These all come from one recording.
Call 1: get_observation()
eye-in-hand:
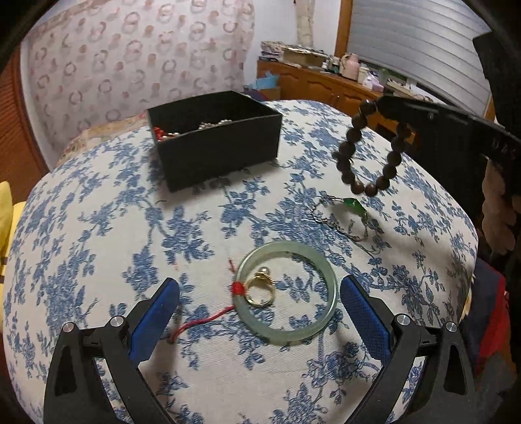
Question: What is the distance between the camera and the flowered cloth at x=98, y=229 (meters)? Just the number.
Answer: 0.148

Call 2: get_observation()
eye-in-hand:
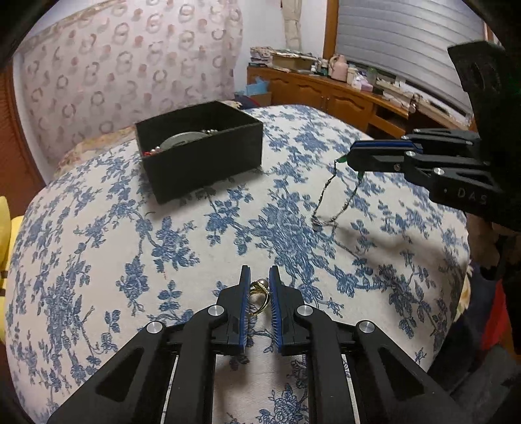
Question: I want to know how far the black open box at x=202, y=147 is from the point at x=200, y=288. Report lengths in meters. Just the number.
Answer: 0.123

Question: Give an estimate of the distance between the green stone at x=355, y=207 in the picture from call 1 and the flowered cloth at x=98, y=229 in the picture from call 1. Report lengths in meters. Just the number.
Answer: 0.257

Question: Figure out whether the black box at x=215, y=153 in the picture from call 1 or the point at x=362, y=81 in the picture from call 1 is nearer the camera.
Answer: black box at x=215, y=153 in the picture from call 1

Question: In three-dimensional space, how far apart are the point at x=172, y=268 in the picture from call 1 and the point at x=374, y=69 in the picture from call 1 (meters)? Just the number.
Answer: 1.984

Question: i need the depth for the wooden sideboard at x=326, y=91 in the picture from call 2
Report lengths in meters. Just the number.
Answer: 1.215

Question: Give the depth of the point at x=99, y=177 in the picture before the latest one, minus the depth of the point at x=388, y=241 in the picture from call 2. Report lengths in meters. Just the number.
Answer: 0.029

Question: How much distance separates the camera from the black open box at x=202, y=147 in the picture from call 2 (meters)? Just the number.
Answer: 0.173

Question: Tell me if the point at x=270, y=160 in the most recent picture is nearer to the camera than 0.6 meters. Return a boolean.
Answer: True

